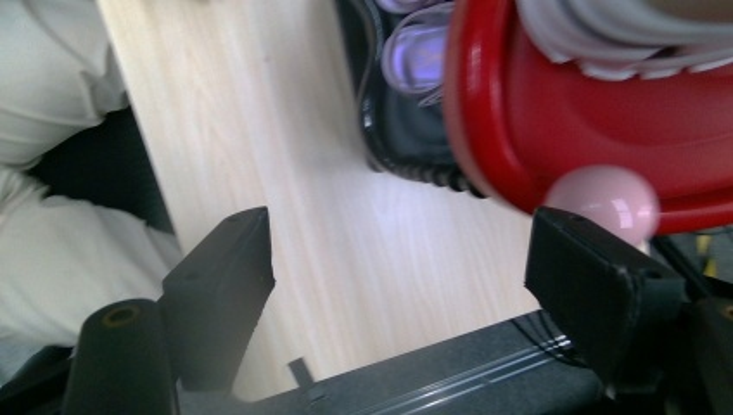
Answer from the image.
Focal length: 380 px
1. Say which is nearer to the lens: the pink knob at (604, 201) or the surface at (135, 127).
Between the surface at (135, 127) and the pink knob at (604, 201), the nearer to the camera turns out to be the pink knob at (604, 201).
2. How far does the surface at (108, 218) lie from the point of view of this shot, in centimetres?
The surface at (108, 218) has a depth from the camera of 52.9 centimetres.
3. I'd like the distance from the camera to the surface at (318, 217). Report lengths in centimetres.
The estimated depth of the surface at (318, 217) from the camera is 45.0 centimetres.
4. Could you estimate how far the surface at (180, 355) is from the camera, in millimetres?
From the viewpoint of this photo, the surface at (180, 355) is 70 millimetres away.
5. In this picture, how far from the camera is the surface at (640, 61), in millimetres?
The estimated depth of the surface at (640, 61) from the camera is 114 millimetres.
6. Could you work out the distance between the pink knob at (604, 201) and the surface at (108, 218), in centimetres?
Going straight from the pink knob at (604, 201) to the surface at (108, 218) covers 60.6 centimetres.
